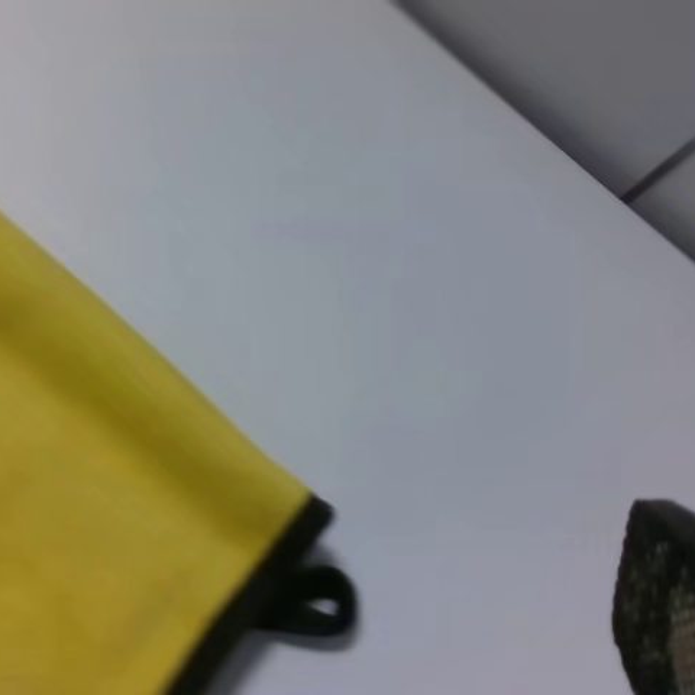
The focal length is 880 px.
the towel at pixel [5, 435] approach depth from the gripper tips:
124mm
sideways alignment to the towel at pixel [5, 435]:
69mm to the left
